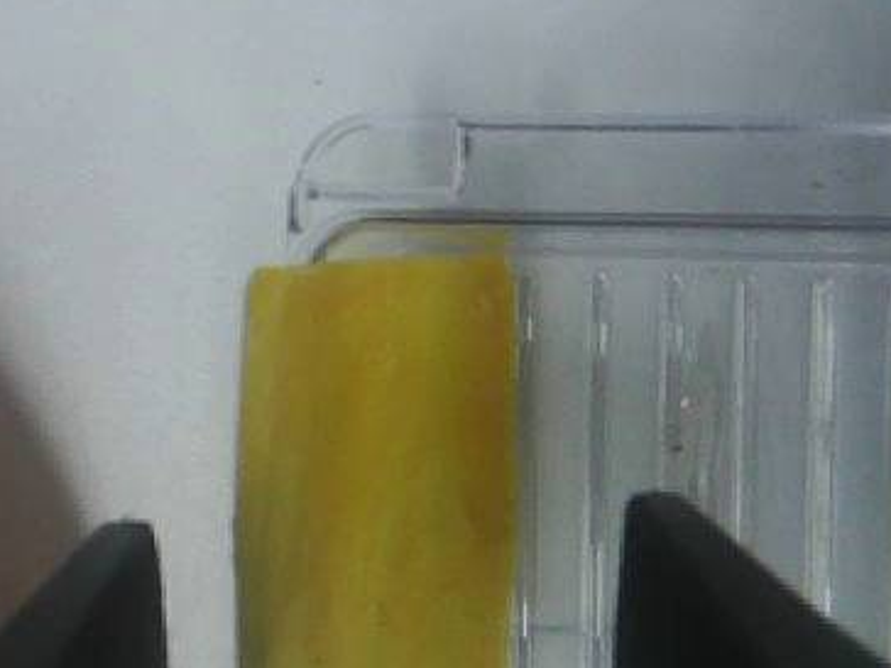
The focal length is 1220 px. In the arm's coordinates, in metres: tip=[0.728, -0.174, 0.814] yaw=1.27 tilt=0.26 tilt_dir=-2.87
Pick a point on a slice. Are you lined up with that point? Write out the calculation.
Slice: at (375, 495)
Where the gripper would land: (392, 516)
Offset right in the picture ≈ -0.003 m
Offset up in the picture ≈ 0.002 m
Picture right, in the arm's axes = (cos(yaw), sin(yaw)) = (cos(1.27), sin(1.27)) = (0.296, 0.955)
Picture up, in the arm's axes = (-sin(yaw), cos(yaw)) = (-0.955, 0.296)
Move = offset right × picture right + offset up × picture up = -0.003 × (0.296, 0.955) + 0.002 × (-0.955, 0.296) = (-0.003, -0.002) m
Goal = tip + move = (0.728, -0.174) + (-0.003, -0.002) = (0.725, -0.176) m
Distance to move = √((-0.003)² + (-0.002)²) = 0.004 m
Lined up (within 0.02 m)? 0.004 < 0.02, so yes
